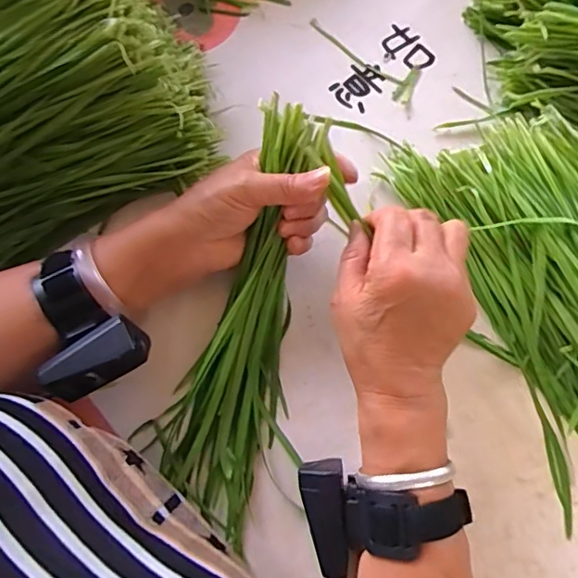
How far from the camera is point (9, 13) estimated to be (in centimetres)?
33.1

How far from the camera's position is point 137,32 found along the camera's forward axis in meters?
0.333

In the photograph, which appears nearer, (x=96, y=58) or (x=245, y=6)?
(x=96, y=58)

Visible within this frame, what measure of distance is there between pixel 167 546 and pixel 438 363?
19.0 cm

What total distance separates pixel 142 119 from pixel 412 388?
0.885 feet

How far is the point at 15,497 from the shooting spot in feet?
0.842

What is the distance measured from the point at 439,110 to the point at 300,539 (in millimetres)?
364

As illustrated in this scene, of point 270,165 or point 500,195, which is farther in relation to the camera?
point 500,195

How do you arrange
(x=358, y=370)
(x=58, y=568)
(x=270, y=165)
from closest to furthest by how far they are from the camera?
(x=58, y=568), (x=358, y=370), (x=270, y=165)

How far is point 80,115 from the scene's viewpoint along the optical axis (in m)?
0.364

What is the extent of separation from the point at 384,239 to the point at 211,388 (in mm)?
171

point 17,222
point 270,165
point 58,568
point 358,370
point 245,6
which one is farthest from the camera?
point 245,6

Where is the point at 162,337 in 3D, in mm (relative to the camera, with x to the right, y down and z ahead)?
(-95, 37, 397)

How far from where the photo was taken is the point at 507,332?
0.398 metres

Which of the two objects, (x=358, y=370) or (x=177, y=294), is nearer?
(x=358, y=370)

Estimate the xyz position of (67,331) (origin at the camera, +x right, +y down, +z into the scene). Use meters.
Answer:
(-0.150, 0.028, 0.355)

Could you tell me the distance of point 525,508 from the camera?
376 millimetres

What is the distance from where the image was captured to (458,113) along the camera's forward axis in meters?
0.456

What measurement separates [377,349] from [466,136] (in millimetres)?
238

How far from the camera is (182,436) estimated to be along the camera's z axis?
0.386 m

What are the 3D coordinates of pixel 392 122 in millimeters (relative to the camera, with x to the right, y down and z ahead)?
(90, -144, 456)

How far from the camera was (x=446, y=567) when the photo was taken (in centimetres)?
29.8
